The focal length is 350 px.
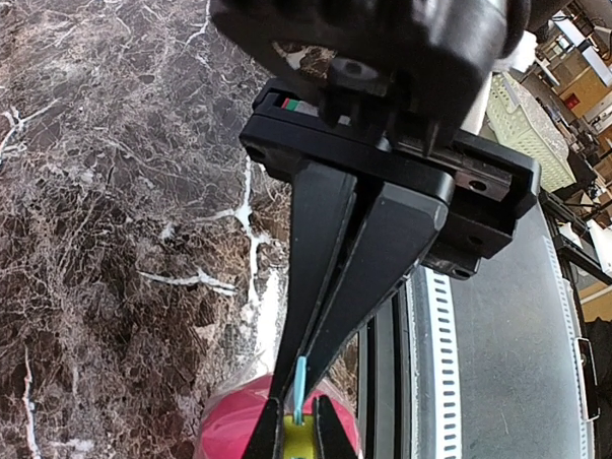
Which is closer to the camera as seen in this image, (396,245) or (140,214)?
(396,245)

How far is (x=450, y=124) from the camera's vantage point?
0.160 ft

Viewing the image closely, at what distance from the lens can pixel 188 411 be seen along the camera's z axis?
0.194m

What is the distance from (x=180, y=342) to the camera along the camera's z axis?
0.213 m

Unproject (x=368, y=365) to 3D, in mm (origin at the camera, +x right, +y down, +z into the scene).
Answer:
(53, 113, 273)

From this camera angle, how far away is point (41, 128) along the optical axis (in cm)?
22.6

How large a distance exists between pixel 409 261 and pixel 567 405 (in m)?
0.546

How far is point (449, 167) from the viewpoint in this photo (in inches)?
3.98

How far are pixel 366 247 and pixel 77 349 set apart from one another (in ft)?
0.634

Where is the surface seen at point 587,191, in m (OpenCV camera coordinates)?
(3.013, -0.393, 2.871)

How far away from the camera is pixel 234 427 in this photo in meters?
0.120

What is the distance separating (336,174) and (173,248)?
180 mm

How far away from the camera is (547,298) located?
47.7 cm

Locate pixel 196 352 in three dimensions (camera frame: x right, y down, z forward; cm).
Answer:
(-7.3, 8.3, 21.5)

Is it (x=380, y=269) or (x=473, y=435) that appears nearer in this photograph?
(x=380, y=269)

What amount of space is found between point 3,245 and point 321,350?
0.748ft

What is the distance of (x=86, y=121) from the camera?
9.90 inches

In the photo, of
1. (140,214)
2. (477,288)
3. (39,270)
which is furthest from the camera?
(477,288)

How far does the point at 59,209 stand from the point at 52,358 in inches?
4.24

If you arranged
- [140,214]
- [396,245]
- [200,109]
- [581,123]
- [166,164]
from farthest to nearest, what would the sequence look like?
[581,123] > [200,109] > [166,164] > [140,214] > [396,245]

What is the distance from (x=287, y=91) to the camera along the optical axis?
0.375ft

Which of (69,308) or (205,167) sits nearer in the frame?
(69,308)

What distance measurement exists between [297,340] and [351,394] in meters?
0.184
